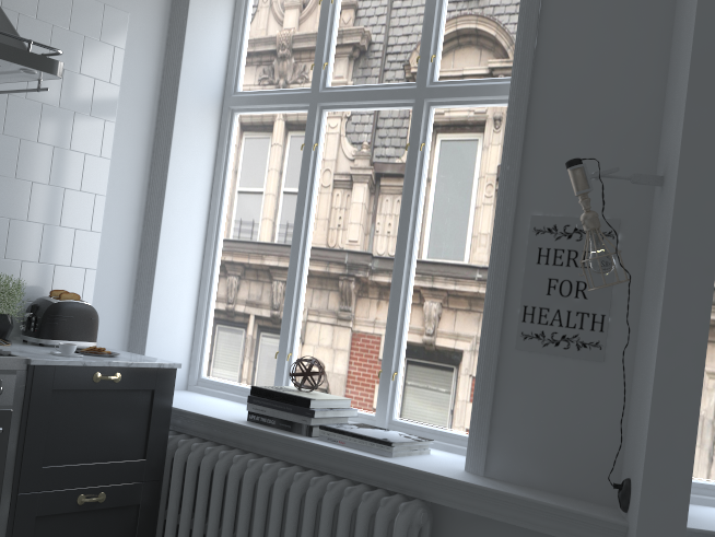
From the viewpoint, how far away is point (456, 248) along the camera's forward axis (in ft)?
12.8

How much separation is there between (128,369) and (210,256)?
3.60 feet

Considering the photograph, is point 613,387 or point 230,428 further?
point 230,428

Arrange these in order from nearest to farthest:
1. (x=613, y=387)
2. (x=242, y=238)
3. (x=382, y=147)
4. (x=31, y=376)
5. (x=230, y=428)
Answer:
1. (x=613, y=387)
2. (x=31, y=376)
3. (x=230, y=428)
4. (x=382, y=147)
5. (x=242, y=238)

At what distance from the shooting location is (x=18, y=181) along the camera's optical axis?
392 cm

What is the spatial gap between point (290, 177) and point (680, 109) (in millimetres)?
2032

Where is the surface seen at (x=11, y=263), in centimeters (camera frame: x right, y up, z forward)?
(-143, 2, 393)

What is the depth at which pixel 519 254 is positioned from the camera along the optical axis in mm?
3353

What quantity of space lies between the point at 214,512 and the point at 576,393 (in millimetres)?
1482

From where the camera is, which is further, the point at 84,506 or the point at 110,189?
the point at 110,189

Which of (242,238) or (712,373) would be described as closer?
(712,373)

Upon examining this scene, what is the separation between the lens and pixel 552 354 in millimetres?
3249

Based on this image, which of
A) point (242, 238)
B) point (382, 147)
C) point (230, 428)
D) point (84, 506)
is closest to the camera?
point (84, 506)

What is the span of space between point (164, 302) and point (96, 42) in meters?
1.22

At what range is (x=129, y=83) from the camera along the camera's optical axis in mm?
4351

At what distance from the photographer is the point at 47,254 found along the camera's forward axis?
4066mm

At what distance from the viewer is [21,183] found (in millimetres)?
3937

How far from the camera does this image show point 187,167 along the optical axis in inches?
180

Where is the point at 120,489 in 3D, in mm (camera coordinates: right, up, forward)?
(-916, -856, 3704)

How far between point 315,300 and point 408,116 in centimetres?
90

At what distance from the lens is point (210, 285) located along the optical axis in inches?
184

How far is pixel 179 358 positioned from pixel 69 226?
87cm

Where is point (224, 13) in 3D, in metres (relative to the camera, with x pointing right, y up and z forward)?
(-0.65, 1.24, 4.68)
